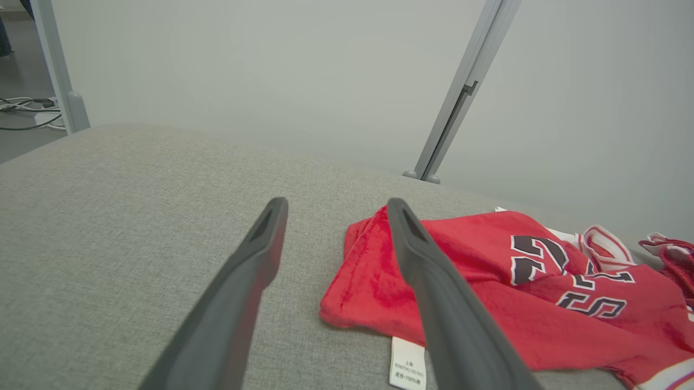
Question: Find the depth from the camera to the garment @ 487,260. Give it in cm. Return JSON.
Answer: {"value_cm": 23}

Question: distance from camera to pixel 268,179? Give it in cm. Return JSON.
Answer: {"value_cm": 34}

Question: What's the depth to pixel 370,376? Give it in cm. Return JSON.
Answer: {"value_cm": 17}

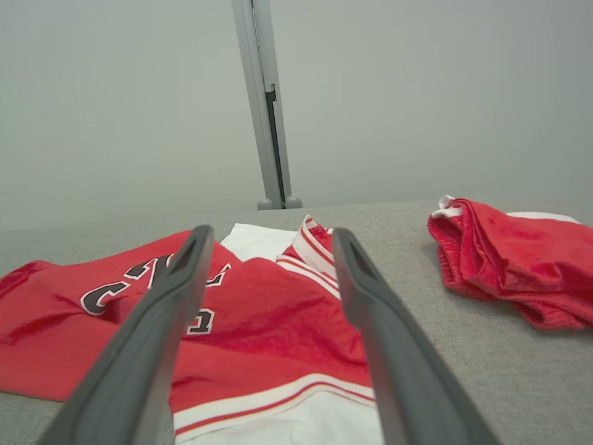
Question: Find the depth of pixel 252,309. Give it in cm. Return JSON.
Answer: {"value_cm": 22}

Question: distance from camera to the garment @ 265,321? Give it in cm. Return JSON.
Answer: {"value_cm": 22}

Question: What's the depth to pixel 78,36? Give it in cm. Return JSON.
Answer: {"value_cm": 58}

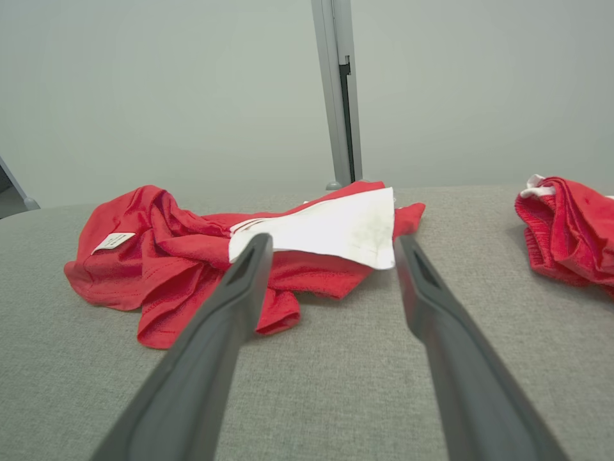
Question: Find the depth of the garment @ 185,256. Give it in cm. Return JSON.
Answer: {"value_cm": 26}

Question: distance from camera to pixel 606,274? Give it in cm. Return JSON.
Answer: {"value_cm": 18}

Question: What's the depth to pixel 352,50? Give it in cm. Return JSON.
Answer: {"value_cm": 57}

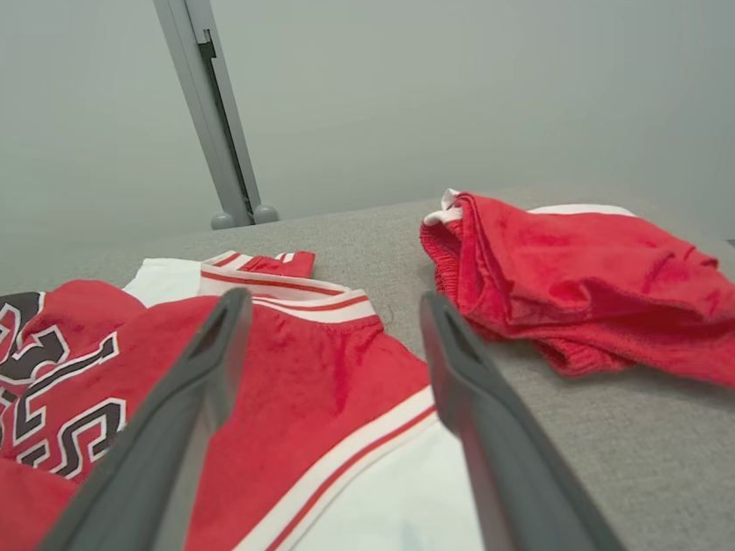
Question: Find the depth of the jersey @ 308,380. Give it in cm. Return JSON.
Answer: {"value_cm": 21}

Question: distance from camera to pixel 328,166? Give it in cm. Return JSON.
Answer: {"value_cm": 66}

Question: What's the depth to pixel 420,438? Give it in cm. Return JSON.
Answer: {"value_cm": 20}

